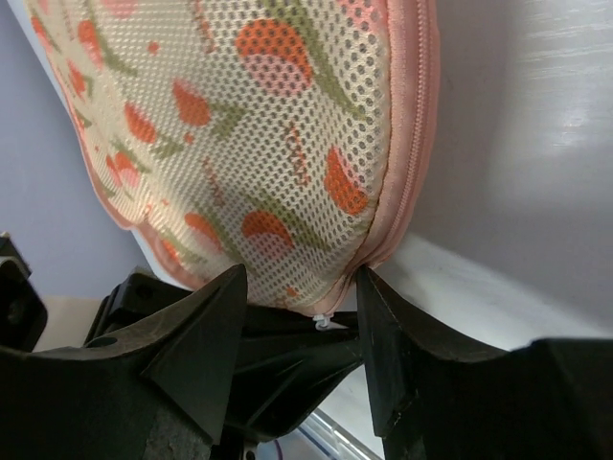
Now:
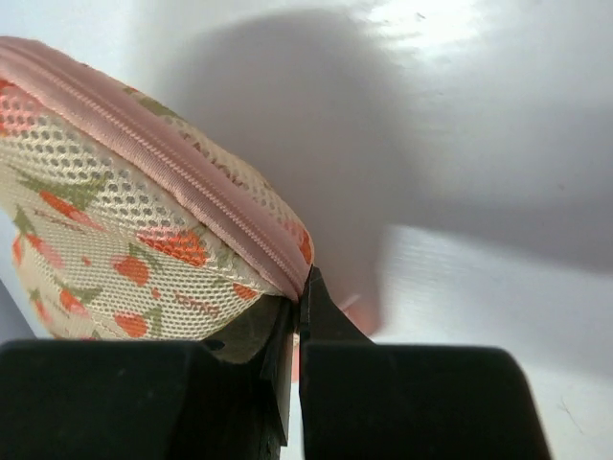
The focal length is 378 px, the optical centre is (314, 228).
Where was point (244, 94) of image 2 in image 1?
out of view
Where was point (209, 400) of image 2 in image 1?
on the gripper
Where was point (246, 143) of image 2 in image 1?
out of view
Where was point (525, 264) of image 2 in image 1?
out of view
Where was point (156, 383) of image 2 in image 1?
on the gripper
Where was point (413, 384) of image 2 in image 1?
on the gripper
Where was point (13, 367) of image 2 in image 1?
on the gripper
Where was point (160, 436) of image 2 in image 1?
on the gripper
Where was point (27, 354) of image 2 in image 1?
on the gripper
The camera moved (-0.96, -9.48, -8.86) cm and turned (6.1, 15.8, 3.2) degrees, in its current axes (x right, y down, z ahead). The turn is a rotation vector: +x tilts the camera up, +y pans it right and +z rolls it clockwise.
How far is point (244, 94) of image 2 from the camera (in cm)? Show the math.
Same point in image 1: out of view, so can't triangulate
Depth by eye ≈ 17.5 cm
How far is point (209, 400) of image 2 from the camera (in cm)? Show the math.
Same point in image 1: it moves with the camera, so can't triangulate
Depth by eye ≈ 3.8 cm
